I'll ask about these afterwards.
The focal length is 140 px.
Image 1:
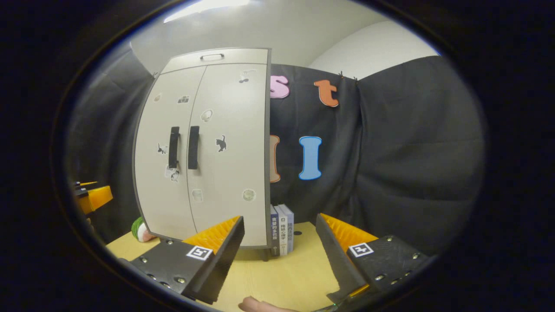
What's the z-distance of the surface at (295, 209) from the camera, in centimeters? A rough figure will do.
Approx. 94 centimetres.

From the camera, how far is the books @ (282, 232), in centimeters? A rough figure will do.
Approx. 52 centimetres.

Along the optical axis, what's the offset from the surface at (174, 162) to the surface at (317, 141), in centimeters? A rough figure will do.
Approx. 57 centimetres.

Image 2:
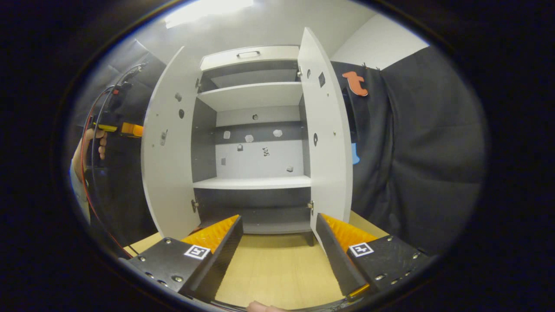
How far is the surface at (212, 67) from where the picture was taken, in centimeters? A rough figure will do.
Approx. 46 centimetres.

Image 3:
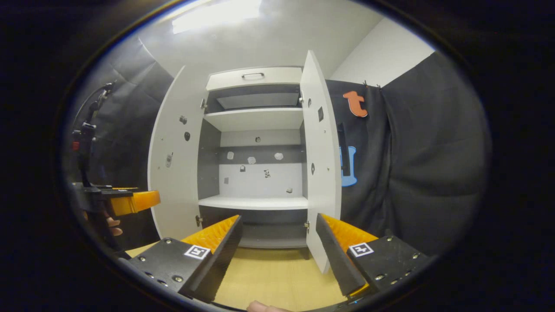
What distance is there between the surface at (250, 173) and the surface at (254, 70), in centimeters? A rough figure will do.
Approx. 64 centimetres.

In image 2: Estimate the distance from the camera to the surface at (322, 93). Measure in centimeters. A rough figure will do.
Approx. 29 centimetres.

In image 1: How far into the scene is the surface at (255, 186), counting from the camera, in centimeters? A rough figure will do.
Approx. 44 centimetres.

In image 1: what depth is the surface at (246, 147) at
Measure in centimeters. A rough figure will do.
Approx. 43 centimetres.

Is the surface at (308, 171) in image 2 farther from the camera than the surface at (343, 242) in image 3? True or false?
True.

